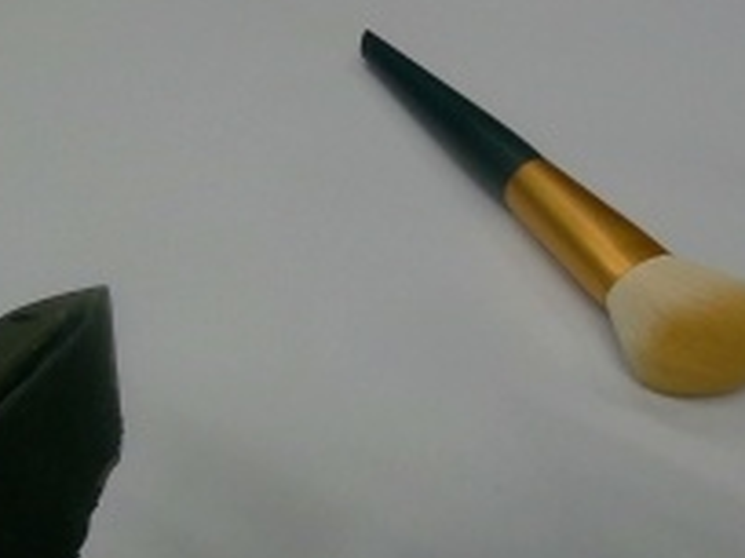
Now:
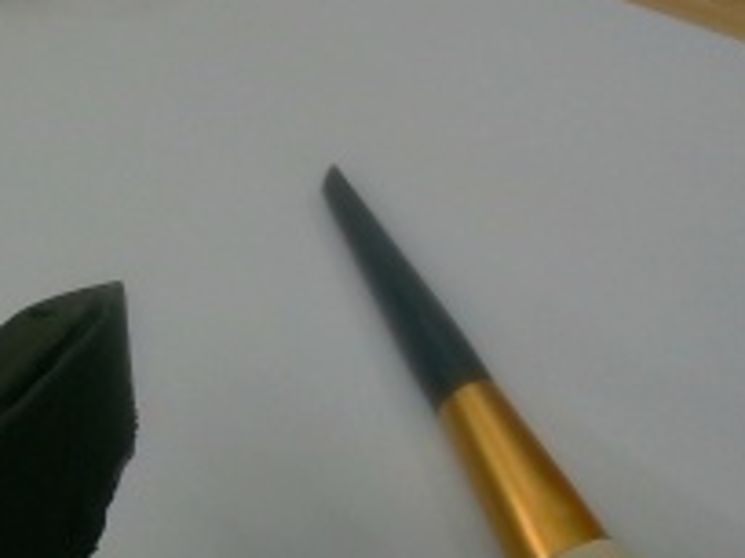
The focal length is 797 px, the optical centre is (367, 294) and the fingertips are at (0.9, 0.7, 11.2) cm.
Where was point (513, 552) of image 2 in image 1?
[590, 280]
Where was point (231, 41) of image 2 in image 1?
out of view
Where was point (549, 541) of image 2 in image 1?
[619, 261]
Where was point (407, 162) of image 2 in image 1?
[432, 27]
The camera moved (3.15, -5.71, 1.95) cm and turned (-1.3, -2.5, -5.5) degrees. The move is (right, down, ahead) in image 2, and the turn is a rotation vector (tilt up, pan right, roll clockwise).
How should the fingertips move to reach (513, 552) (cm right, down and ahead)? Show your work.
Match in image 1: (590, 280)
Lens distortion: small
With the camera's turn undone = (590, 280) rotated by (1.3, 2.5, 5.5) degrees = (629, 285)
Shift in y = 285 − 552 = -267 px
Pixels from centre = 285 − 294 = -9 px
Depth = (focal length × move down − pixels from centre × move ahead) ÷ shift = (797 × (-5.71) − (-9) × 1.95) ÷ (-267) = (-4550.87 − (-17.55)) ÷ (-267) = -4533.32 ÷ (-267) = 17.0 cm
Right of the camera = (x − centre x) × depth ÷ focal length = (513 − 367) × 17.0 ÷ 797 = 3.1 cm
Down from the camera = (y − centre y) × depth ÷ focal length = (552 − 294) × 17.0 ÷ 797 = 5.5 cm
From the fingertips = (right, down, depth) − fingertips = (3.1, 5.5, 17.0) − (0.9, 0.7, 11.2) = (2.2, 4.8, 5.8) cm
Between the fingers? no
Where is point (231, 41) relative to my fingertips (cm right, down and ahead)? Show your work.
Match in image 1: out of view, so can't triangulate
Depth by eye ≈ 32.4 cm
Right of the camera = (x − centre x) × depth ÷ focal length = (231 − 367) × 32.4 ÷ 797 = -5.5 cm
Down from the camera = (y − centre y) × depth ÷ focal length = (41 − 294) × 32.4 ÷ 797 = -10.3 cm
From the fingertips = (right, down, depth) − fingertips = (-5.5, -10.3, 32.4) − (0.9, 0.7, 11.2) = (-6.4, -11.0, 21.2) cm
Between the fingers? no
